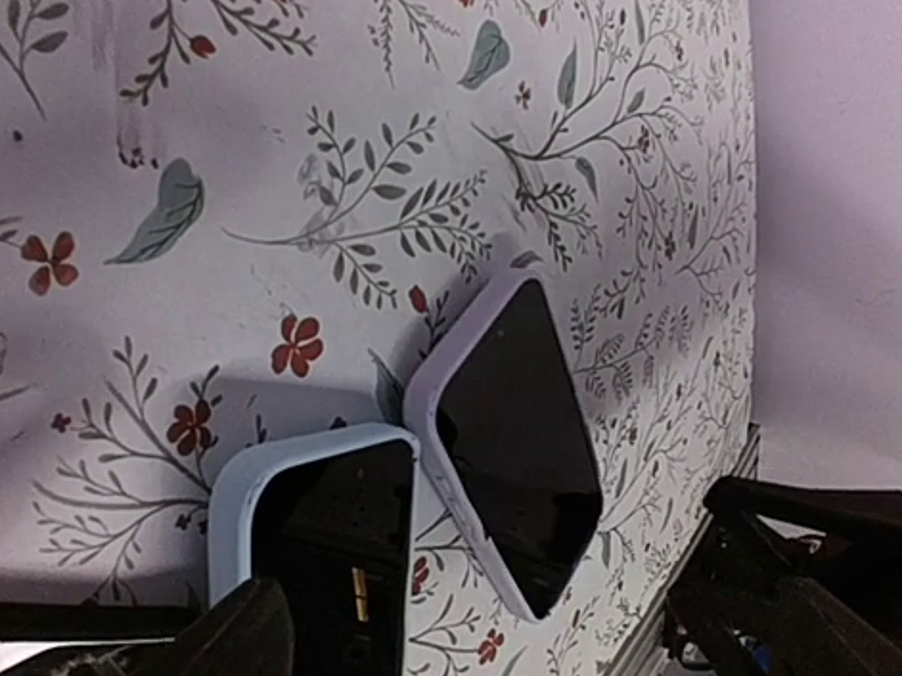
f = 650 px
I need to know whether the phone at (496, 420) is less than 5cm from the hand's fingertips. Reply YES or NO.
NO
